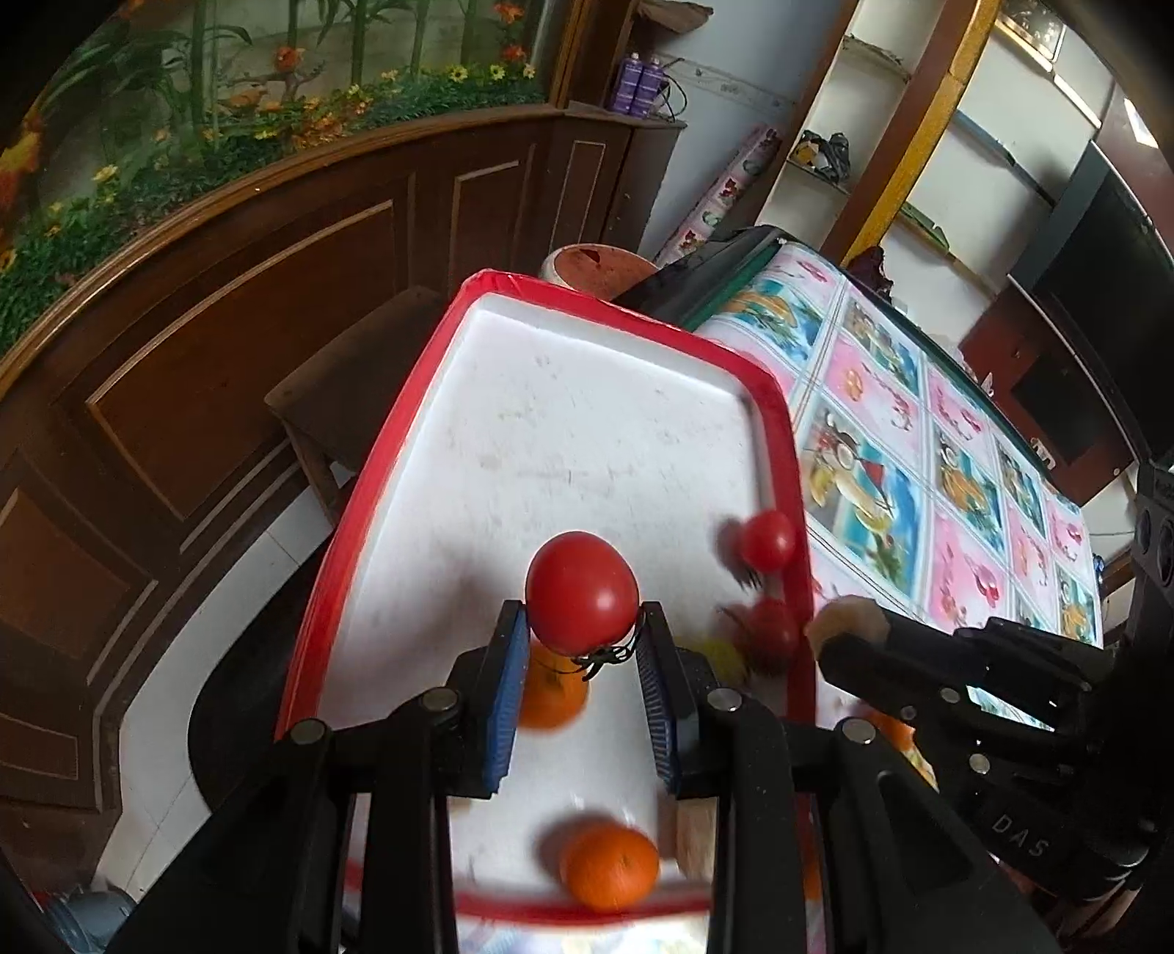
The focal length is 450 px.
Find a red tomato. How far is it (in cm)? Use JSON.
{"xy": [580, 588], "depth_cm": 10.6}
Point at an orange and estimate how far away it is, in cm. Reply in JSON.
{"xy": [609, 866], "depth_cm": 11.0}
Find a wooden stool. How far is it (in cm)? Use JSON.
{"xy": [332, 405], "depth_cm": 55.2}
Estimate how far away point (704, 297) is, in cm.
34.9
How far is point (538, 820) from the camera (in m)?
0.136
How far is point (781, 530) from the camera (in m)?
0.201
